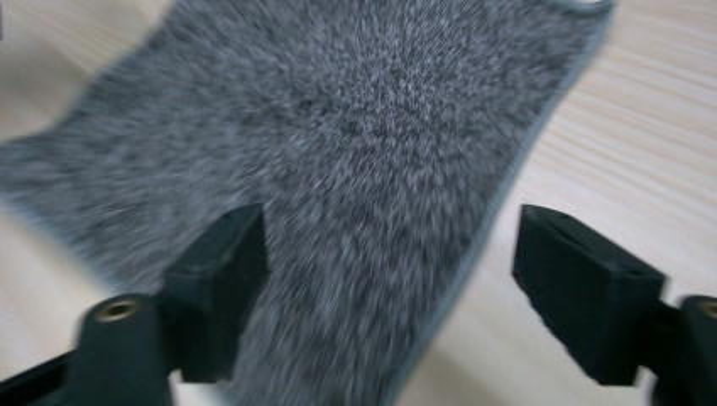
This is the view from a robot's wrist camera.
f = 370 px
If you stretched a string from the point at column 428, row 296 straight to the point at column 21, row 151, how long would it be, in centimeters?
Approx. 26.6 centimeters
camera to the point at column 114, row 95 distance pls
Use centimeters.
Approx. 24.2 centimeters
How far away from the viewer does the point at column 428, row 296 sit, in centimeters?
Approx. 15.6 centimeters
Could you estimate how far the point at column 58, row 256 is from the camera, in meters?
Approx. 0.192 meters
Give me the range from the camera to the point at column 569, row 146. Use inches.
Approx. 7.0 inches
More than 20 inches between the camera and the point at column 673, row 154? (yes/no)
No
